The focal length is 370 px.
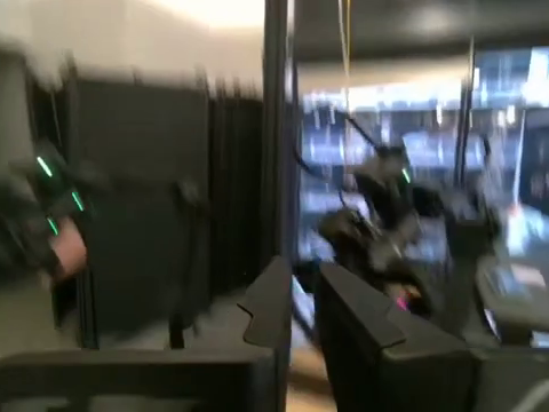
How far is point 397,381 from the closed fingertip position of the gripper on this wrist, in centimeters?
5.8

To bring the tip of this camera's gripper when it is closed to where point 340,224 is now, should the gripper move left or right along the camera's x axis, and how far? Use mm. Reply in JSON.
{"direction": "right", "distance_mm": 66}

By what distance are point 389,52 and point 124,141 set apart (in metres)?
2.629

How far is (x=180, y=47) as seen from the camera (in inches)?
118.12

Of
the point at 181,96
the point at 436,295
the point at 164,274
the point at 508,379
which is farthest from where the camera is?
the point at 164,274

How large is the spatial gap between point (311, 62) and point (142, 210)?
7.747 ft

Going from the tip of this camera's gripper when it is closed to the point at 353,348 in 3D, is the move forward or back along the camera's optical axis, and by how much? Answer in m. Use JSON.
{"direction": "back", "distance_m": 0.039}

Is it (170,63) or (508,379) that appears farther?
(170,63)

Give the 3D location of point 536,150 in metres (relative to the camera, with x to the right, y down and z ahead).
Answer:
(0.822, -0.174, 1.157)

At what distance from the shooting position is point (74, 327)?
2.533 m

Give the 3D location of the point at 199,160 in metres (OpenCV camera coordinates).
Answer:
(-0.549, -0.331, 2.709)

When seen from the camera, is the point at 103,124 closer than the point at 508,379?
No

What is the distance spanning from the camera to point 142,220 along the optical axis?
8.469 feet

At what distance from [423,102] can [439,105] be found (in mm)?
147

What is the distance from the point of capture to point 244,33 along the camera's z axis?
3.184m

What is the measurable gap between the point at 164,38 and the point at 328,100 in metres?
1.716

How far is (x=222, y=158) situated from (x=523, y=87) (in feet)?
8.754

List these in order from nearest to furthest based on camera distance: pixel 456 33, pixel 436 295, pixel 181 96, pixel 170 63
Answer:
1. pixel 436 295
2. pixel 181 96
3. pixel 170 63
4. pixel 456 33

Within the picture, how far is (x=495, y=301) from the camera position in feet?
3.137

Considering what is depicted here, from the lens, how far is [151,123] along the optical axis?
2.392 m

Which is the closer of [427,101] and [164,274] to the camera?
[164,274]

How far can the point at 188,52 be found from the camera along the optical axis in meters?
3.028

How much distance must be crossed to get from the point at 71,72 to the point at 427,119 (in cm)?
298.4

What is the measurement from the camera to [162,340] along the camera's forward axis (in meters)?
2.613

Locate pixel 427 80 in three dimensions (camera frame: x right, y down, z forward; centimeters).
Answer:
(143.1, -117.5, 347.1)

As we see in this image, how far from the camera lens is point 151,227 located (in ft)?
8.664

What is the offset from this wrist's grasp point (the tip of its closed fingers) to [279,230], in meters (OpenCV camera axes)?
(0.001, 0.032, 0.653)
